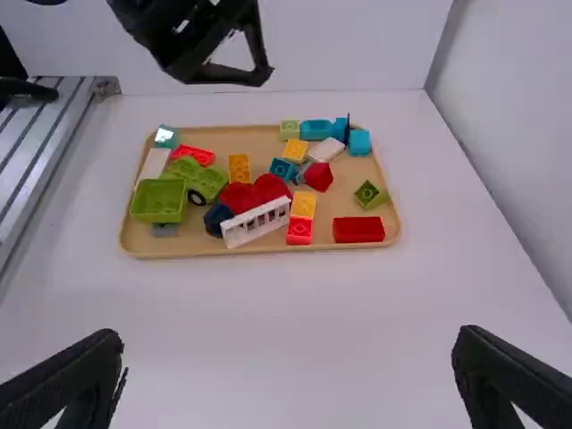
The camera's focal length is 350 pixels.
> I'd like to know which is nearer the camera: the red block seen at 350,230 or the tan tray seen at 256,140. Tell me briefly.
The red block, it seems.
